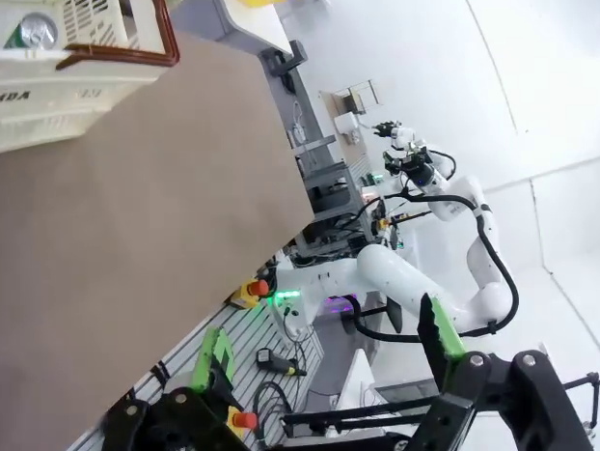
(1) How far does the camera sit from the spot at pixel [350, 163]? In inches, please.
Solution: Approx. 109.8 inches
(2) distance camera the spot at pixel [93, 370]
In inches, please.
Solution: Approx. 14.0 inches
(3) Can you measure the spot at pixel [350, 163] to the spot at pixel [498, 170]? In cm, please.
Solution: Approx. 251.2 centimeters
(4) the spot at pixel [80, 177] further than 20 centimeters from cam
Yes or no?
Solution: Yes
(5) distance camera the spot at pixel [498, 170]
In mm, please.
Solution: Approx. 4024 millimeters
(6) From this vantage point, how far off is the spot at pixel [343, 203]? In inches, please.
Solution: Approx. 124.0 inches
